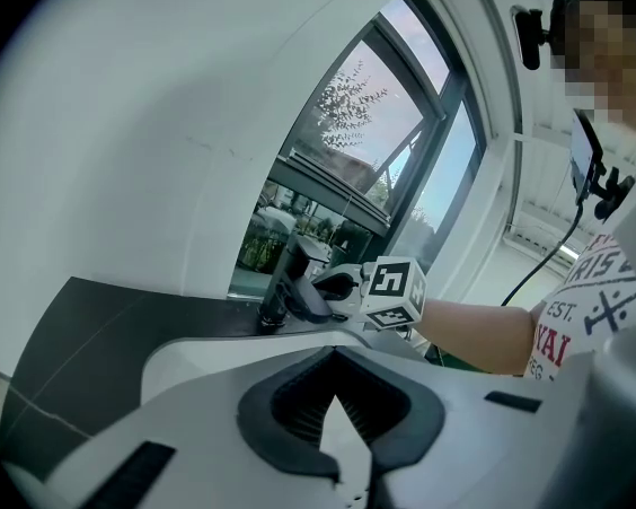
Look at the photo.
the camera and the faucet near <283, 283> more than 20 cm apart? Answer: yep
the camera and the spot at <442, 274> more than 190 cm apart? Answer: nope
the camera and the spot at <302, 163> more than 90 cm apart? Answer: nope
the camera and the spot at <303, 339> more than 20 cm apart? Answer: yep
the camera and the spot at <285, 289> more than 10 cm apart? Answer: yep
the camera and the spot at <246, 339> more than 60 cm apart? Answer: nope
